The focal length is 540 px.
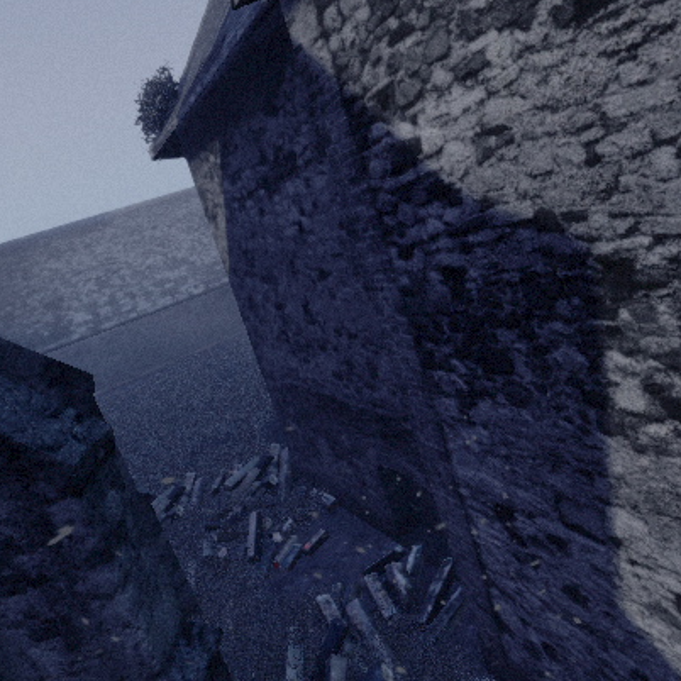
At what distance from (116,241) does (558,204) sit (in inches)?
1247

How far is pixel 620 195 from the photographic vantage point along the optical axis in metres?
2.66

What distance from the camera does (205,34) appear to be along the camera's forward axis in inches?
330

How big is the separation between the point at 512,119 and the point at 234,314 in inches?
1103

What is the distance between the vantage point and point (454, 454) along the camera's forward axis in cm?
476

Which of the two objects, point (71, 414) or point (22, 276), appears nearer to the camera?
point (71, 414)

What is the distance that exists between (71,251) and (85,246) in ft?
2.71

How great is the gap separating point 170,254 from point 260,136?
2526 cm

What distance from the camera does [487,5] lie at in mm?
2801

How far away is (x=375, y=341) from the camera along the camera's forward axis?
6601 mm

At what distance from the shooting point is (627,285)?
9.27ft

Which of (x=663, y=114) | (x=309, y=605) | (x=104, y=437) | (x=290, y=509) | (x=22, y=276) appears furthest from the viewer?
(x=22, y=276)

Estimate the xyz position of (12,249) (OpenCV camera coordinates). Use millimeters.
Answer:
(-19066, -5284, 29219)

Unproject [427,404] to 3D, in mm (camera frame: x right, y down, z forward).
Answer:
(718, 531, 4805)

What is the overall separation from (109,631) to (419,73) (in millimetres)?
4238

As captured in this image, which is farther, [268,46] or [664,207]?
[268,46]

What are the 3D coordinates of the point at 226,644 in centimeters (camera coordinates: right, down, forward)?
(-150, 388, 701)

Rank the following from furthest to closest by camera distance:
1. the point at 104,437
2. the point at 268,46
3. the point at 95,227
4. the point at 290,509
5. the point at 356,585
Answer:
the point at 95,227
the point at 290,509
the point at 356,585
the point at 268,46
the point at 104,437

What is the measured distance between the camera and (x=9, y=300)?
2690 centimetres

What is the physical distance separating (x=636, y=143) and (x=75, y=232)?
3359 centimetres

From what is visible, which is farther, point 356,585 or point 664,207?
point 356,585

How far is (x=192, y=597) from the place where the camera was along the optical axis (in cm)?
763

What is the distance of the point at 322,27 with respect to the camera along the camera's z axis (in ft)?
12.9
